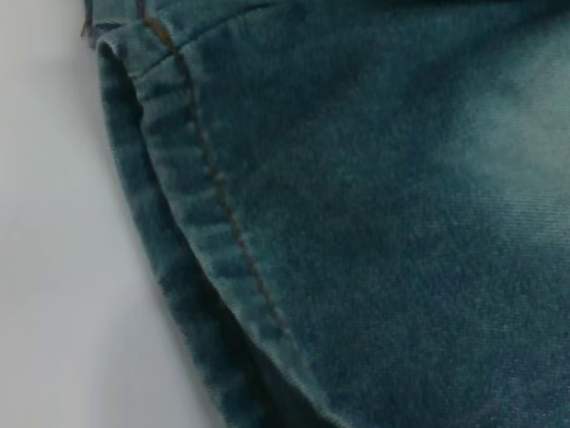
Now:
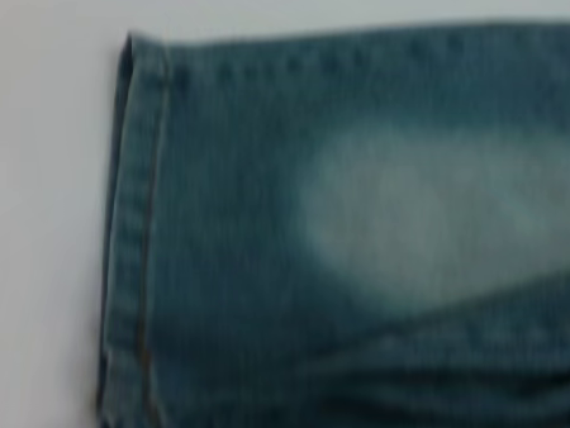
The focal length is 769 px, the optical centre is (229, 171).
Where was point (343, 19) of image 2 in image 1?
out of view
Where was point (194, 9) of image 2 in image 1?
out of view
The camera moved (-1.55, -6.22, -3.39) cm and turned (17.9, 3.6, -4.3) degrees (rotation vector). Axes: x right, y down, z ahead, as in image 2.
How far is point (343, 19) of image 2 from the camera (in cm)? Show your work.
Match in image 1: out of view, so can't triangulate
Depth ≈ 41.1 cm
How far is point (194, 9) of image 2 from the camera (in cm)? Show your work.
Match in image 1: out of view, so can't triangulate
Depth ≈ 40.8 cm
